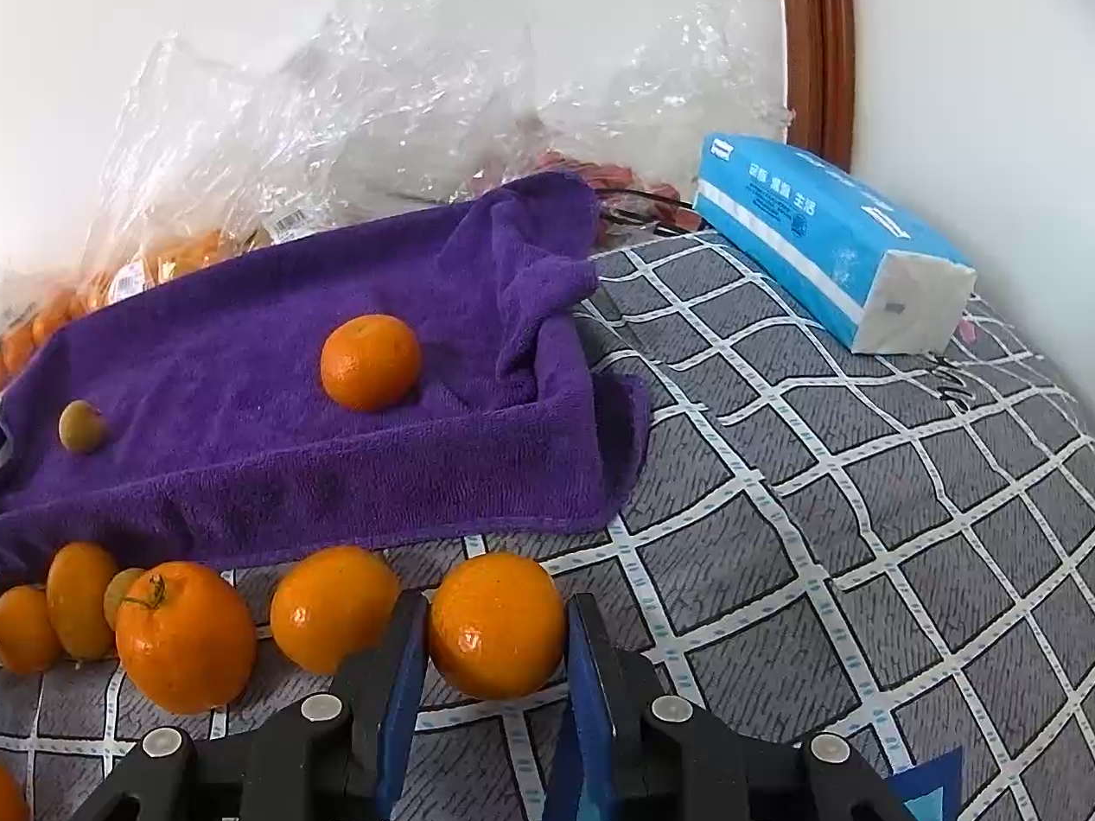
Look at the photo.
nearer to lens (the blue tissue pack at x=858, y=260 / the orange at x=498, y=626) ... The orange
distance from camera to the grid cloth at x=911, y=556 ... 4.9 in
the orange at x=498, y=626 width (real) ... 1.1 in
